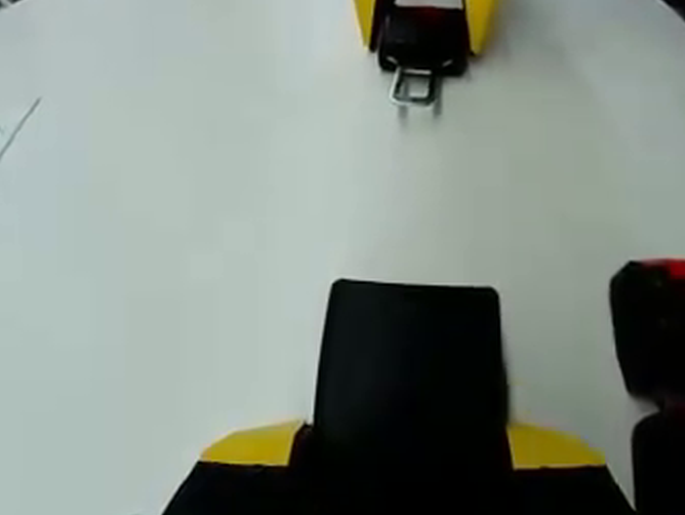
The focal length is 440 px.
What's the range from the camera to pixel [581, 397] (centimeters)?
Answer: Maybe 12.3 cm.
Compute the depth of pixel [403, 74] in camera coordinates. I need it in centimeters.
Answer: The camera is 21.1 cm from pixel [403, 74].
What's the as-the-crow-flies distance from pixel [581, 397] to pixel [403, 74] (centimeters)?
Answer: That's roughly 17.5 cm.
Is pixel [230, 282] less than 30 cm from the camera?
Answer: Yes
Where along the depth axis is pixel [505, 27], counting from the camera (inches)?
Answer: The depth is 9.9 in.
